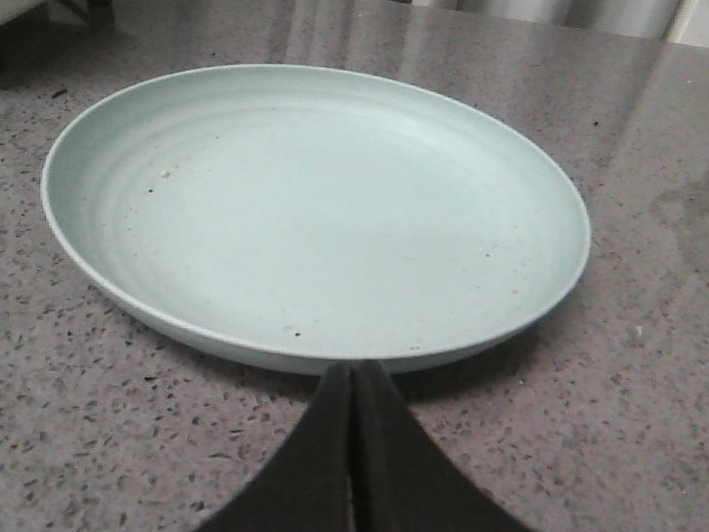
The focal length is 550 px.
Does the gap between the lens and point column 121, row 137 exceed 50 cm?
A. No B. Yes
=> A
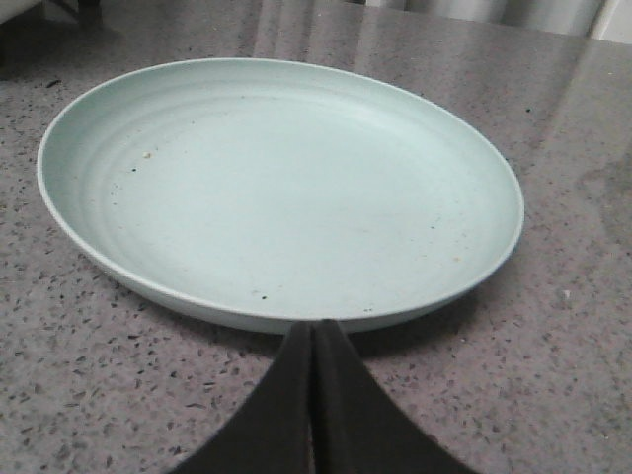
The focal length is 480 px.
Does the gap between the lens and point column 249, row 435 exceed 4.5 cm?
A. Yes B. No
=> A
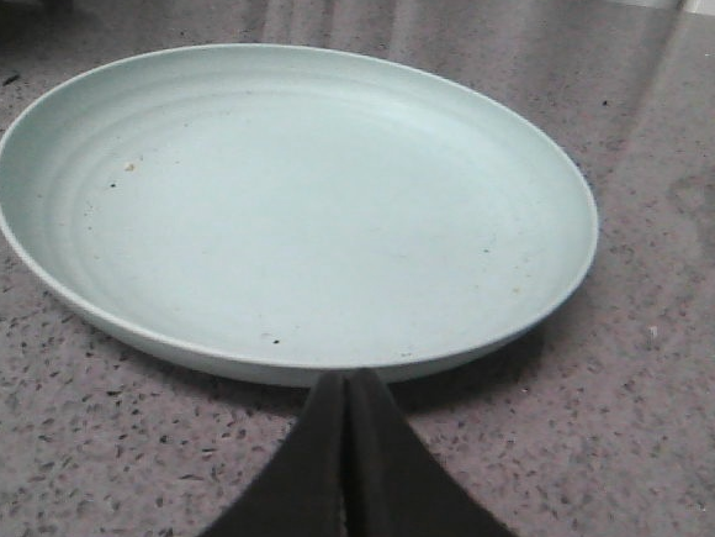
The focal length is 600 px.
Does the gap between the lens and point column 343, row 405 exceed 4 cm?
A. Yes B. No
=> A
